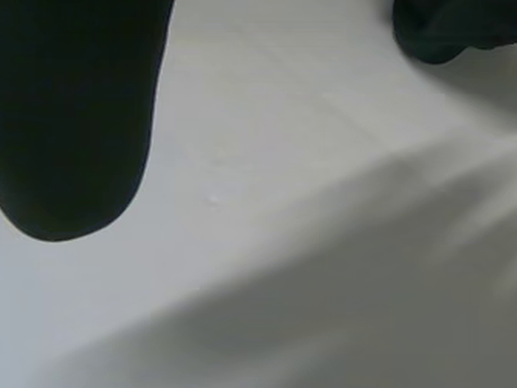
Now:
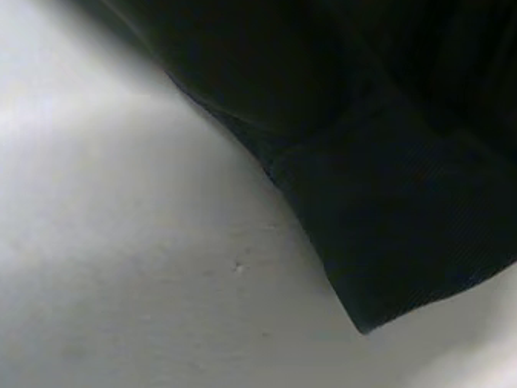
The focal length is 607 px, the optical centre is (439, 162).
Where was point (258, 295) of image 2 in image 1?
out of view
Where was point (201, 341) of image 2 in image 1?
out of view
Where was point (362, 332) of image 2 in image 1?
moved
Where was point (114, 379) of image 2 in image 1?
out of view
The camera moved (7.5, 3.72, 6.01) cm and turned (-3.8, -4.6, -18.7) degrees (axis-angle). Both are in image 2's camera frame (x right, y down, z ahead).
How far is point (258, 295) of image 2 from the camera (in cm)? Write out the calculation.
In image 1: out of view, so can't triangulate
Estimated depth ≈ 12.3 cm
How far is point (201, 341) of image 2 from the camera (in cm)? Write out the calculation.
In image 1: out of view, so can't triangulate
Estimated depth ≈ 11.2 cm
